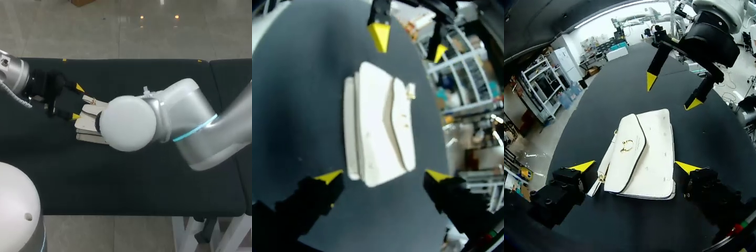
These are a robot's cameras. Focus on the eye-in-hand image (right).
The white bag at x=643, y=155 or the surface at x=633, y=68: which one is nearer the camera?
white bag at x=643, y=155
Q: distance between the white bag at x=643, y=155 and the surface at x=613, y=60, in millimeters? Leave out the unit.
1511
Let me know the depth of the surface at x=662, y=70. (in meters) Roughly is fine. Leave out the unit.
0.56
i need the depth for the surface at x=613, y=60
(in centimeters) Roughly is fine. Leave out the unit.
134
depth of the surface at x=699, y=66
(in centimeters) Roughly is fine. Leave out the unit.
153
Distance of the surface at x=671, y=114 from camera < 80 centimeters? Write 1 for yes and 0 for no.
1
